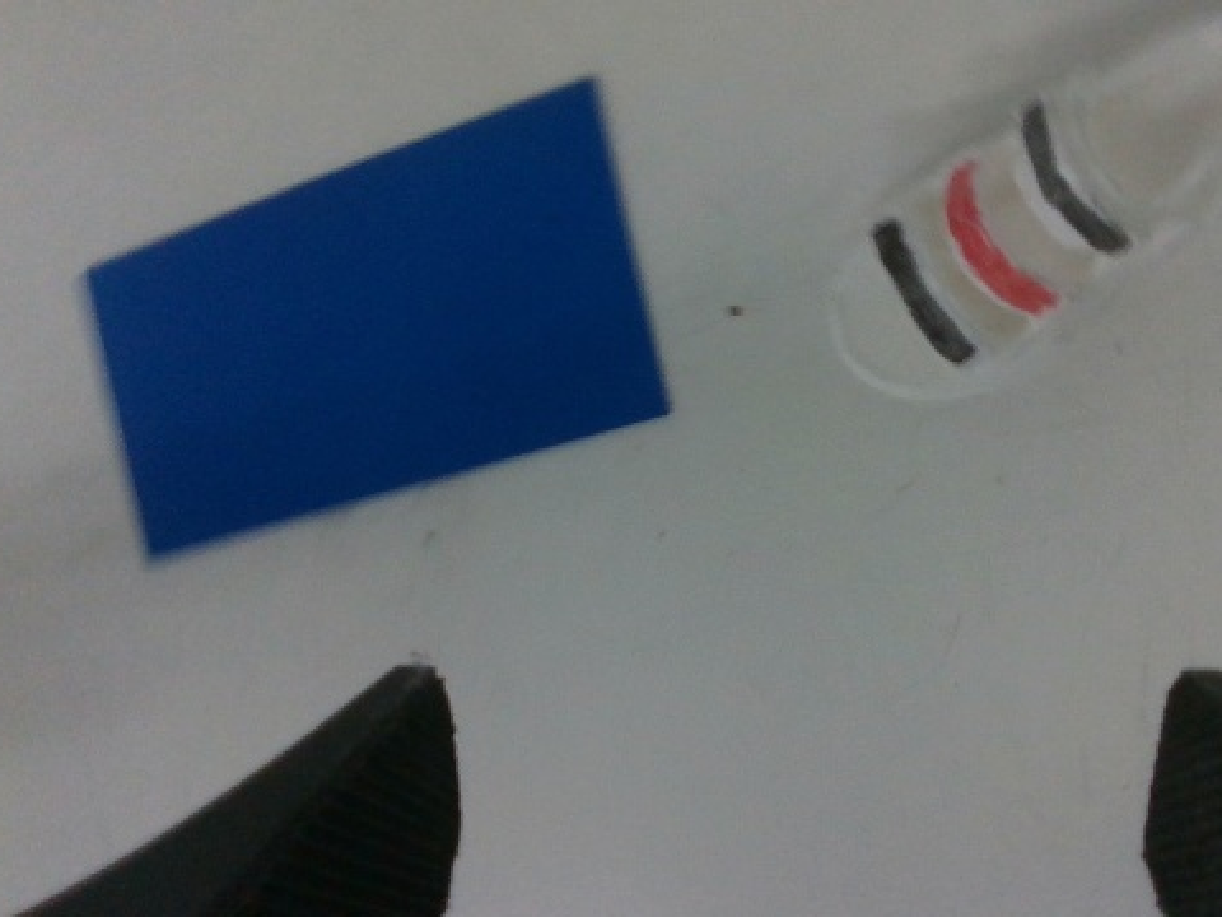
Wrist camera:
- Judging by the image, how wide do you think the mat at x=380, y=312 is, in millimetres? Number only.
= 100
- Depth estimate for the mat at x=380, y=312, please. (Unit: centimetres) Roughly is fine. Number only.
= 36
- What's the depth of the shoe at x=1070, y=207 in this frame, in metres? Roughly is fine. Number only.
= 0.25
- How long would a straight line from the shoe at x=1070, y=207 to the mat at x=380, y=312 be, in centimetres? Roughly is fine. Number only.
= 21
